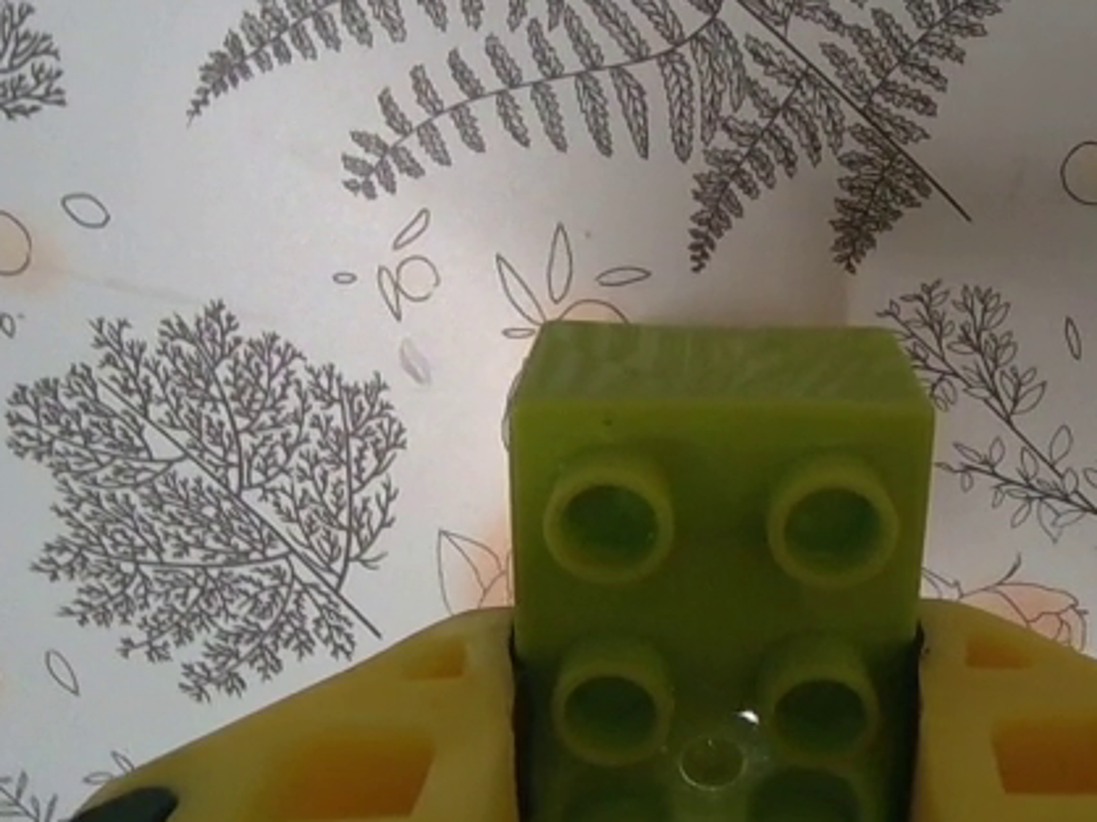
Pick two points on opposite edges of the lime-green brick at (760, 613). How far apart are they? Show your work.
Real size: about 3.2 cm
Opposite edges: (518, 613), (917, 613)
Size in the image = 917 - 518 = 399 px
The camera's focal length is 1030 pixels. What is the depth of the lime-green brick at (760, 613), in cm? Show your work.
Distance = focal length * real size / size in the image = 1030 * 3.2 / 399 = 8.3 cm
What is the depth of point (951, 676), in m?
0.077
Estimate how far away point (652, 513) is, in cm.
7.8
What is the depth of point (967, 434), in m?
0.137
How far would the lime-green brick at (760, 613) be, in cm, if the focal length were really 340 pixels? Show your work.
Distance = focal length * real size / size in the image = 340 * 3.2 / 399 = 2.7 cm
